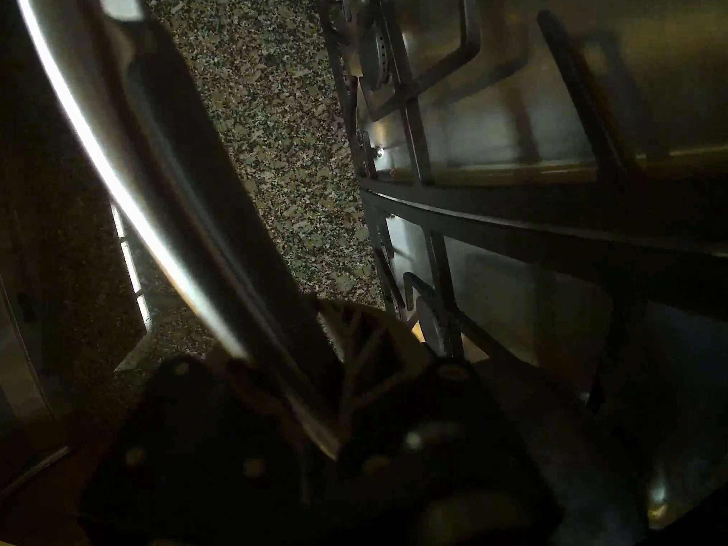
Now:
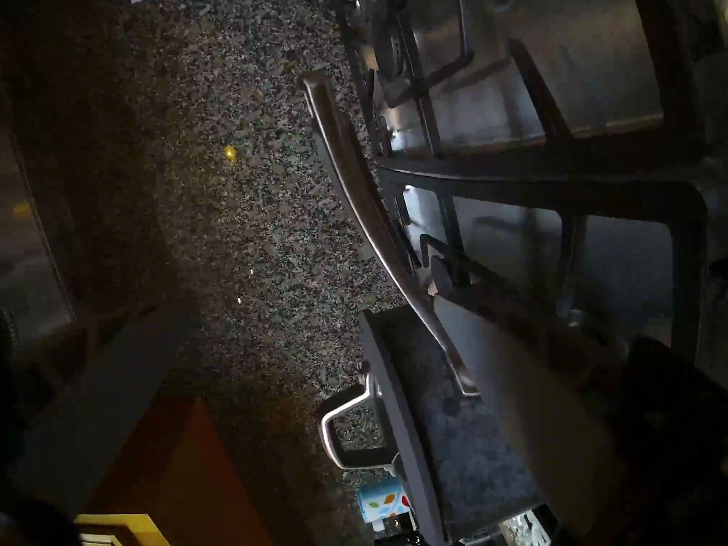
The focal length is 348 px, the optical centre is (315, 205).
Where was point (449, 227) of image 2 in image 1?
[438, 271]
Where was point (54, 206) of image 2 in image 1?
[7, 217]
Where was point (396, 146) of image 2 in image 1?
[381, 166]
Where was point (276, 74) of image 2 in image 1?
[251, 80]
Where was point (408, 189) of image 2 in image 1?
[392, 216]
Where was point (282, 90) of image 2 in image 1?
[258, 98]
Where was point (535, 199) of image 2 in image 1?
[567, 261]
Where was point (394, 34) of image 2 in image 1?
[379, 34]
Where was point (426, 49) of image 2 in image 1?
[416, 51]
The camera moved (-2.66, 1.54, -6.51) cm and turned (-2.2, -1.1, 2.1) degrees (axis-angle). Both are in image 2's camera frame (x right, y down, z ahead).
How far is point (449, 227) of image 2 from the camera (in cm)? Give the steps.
Match in image 1: (438, 271)
Lens distortion: small
Corrected for the turn = (438, 271) rotated by (2.2, 1.1, -2.1) degrees = (447, 253)
Parallax in y = 253 − 227 = 26 px
Pixels from centre = 253 − 205 = 48 px
Depth = (focal length × move down − pixels from centre × move ahead) ÷ parallax = (348 × 1.54 − 48 × (-6.51)) ÷ 26 = (535.92 − (-312.48)) ÷ 26 = 848.4 ÷ 26 = 32.6 cm
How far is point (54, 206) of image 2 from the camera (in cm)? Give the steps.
Match in image 1: (7, 217)
Lens distortion: too large to triangulate
Depth by eye ≈ 57.5 cm
